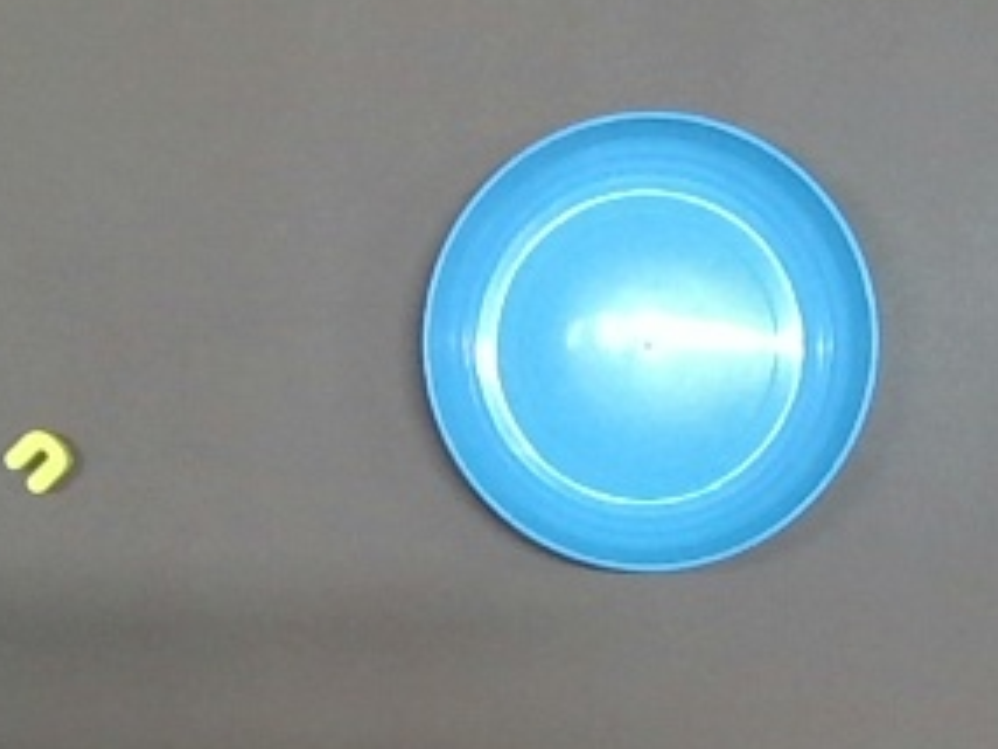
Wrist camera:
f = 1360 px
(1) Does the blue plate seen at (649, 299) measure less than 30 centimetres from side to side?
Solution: yes
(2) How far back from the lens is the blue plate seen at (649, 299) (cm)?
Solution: That's 60.2 centimetres.
